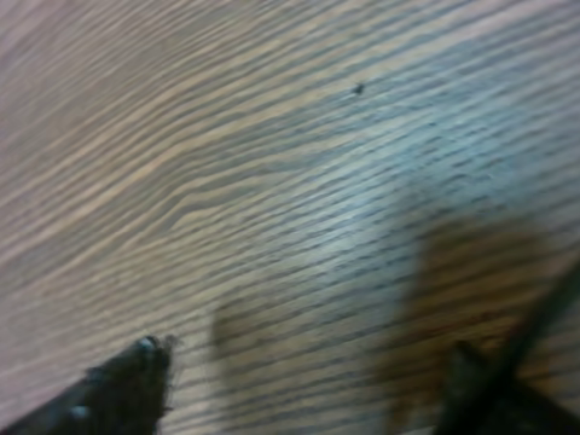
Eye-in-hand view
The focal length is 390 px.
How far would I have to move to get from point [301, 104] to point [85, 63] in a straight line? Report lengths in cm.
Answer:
9.2
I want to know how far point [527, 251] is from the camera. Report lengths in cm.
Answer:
9.2
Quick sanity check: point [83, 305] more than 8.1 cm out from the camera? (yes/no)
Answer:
yes
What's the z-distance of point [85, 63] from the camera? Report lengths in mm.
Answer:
153
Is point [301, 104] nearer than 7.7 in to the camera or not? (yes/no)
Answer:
yes
